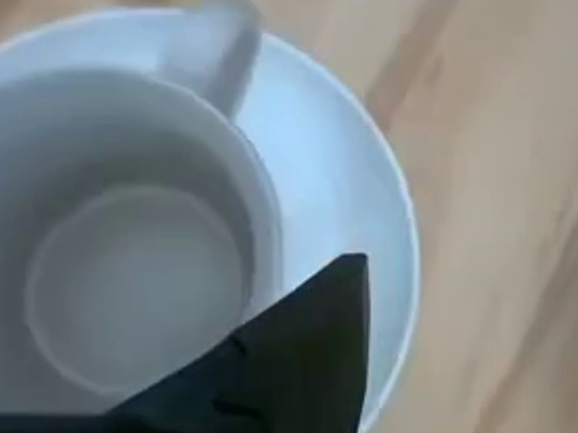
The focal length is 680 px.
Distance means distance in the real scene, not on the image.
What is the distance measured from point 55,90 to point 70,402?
0.385ft

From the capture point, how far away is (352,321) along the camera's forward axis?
9.5cm

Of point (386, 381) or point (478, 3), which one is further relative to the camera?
point (478, 3)

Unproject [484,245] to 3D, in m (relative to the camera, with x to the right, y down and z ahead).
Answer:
(0.085, 0.013, 0.287)

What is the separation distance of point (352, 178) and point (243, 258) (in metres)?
0.054

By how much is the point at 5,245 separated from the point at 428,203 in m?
0.163

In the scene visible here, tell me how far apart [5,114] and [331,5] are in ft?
0.510

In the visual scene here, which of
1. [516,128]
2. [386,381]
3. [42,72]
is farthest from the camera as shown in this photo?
[516,128]

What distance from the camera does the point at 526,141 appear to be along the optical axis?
0.977 feet

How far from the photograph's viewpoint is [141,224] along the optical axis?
28.3 centimetres

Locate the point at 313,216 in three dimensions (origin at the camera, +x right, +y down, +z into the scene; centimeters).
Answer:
(1.1, 0.0, 28.1)

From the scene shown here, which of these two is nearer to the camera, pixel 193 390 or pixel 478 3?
pixel 193 390

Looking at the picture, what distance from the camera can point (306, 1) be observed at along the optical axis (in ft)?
1.015

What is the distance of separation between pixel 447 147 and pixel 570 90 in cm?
7.0

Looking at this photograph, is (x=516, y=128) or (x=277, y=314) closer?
(x=277, y=314)

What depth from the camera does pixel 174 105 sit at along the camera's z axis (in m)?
0.204

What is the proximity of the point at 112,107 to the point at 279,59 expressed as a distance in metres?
0.086

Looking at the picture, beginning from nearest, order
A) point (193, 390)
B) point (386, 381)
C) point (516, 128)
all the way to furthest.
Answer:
point (193, 390) < point (386, 381) < point (516, 128)

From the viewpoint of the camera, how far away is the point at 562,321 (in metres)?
0.281

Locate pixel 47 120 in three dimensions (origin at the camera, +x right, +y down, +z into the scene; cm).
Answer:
(-7.4, -3.0, 22.4)

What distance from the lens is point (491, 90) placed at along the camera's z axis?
0.992 ft

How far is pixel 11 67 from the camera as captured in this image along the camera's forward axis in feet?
0.914

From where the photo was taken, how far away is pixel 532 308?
282 mm
